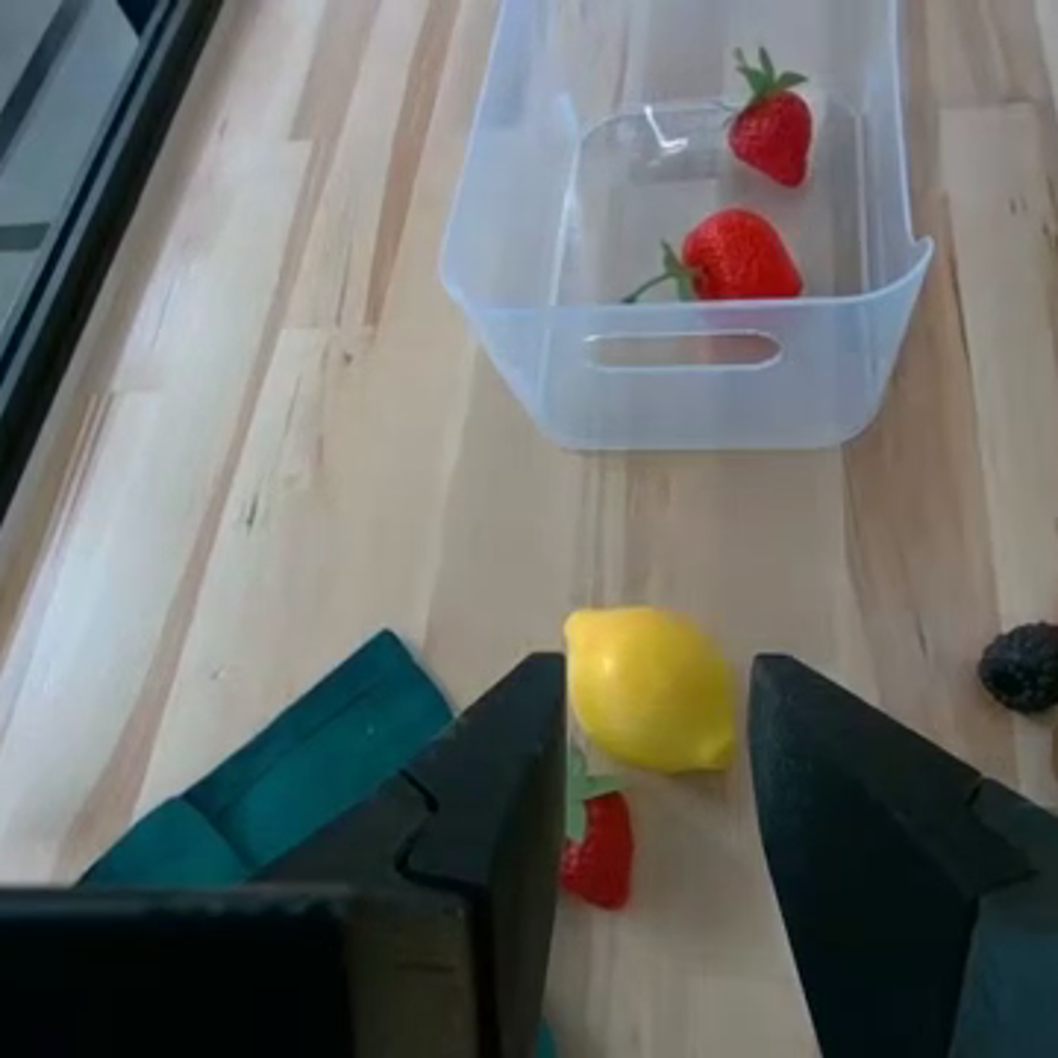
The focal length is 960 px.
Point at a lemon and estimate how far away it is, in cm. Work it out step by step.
Pixel: (650, 677)
Edges: (646, 606), (654, 767)
Apparent size = √((654 − 646)² + (767 − 606)²) = 161 px
Real size ≈ 4.5 cm
Distance from the camera = focal length × real size / apparent size = 960 × 4.5 / 161 = 26.8 cm
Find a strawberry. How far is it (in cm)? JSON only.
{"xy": [768, 136], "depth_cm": 36.5}
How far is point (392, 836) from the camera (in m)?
0.06
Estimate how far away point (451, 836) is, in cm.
6.4
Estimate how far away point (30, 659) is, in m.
0.34
